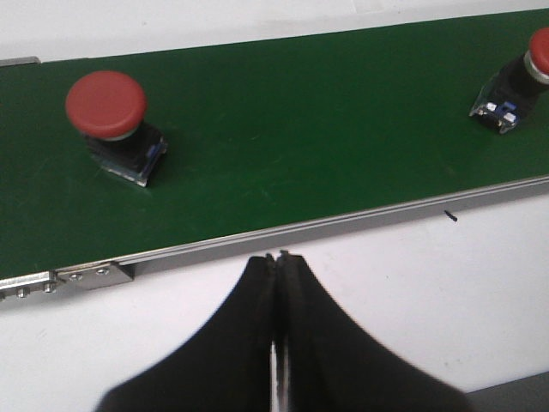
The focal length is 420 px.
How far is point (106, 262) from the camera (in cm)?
25.7
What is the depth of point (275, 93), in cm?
31.1
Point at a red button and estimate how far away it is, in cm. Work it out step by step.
Position in the image: (105, 103)
Endpoints: (94, 137), (116, 72)
Span in the image = √((116 - 94)² + (137 - 72)²) = 69 px
True span ≈ 3.6 cm
Depth = focal length × true span / span in the image = 420 × 3.6 / 69 = 21.9 cm
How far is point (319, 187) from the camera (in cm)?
28.9
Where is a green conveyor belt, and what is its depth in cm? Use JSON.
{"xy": [286, 130], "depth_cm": 30.1}
